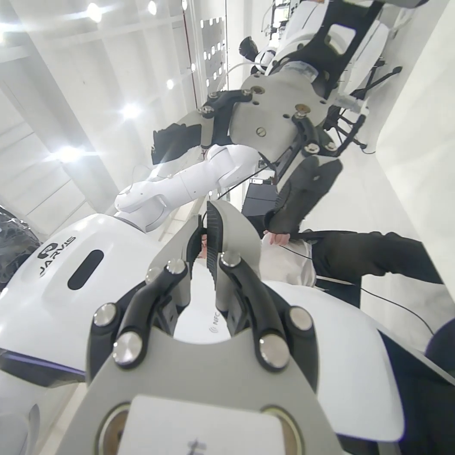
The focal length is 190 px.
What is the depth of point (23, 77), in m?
3.004
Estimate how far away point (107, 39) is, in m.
3.700
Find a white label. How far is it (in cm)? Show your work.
Location: (160, 425)
Endpoints: (126, 425), (281, 425)
Span in pixels = 281 - 126 = 155 px
Real span: about 3.7 cm
Distance from the camera = focal length * real span / span in pixels = 190 * 3.7 / 155 = 4.5 cm
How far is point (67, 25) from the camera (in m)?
3.248
